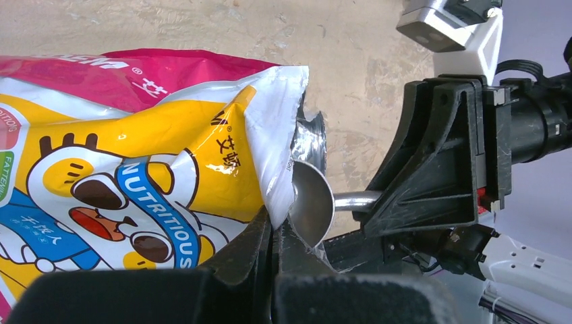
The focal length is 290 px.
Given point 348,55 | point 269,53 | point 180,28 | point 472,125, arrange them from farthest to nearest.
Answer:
point 348,55 → point 269,53 → point 180,28 → point 472,125

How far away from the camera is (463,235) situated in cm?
48.7

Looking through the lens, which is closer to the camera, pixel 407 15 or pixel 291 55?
pixel 407 15

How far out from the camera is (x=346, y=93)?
47.4 centimetres

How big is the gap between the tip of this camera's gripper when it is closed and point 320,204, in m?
0.077

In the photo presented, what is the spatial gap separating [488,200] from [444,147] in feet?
0.168

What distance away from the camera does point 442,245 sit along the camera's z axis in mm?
514

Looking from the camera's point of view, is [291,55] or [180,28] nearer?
[180,28]

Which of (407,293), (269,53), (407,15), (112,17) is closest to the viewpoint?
(407,293)

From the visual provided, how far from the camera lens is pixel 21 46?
0.279 m

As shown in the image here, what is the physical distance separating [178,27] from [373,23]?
1.035 ft

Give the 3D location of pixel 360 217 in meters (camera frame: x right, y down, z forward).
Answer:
(0.057, 0.043, 0.238)

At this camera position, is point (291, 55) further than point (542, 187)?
No

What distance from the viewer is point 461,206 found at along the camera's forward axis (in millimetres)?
211

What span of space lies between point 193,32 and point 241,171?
0.901 ft

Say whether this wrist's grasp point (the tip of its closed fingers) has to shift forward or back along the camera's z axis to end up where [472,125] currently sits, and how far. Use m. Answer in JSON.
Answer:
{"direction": "forward", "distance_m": 0.037}

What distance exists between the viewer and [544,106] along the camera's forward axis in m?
0.199

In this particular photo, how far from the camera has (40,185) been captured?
14.7 cm

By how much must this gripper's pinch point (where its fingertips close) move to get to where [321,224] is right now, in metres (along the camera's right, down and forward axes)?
(0.031, 0.021, 0.070)

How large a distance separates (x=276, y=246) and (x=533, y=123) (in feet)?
0.685

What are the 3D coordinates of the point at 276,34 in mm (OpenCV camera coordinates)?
(-20, -181, 403)

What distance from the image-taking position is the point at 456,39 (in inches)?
7.54

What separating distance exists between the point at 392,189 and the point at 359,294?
191mm

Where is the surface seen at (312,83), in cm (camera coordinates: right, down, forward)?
(3.4, -12.3, 44.0)

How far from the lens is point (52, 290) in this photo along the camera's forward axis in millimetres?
32

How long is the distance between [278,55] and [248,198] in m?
0.305

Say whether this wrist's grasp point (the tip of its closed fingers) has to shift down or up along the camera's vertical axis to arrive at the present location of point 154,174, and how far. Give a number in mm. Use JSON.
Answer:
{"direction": "up", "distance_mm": 19}
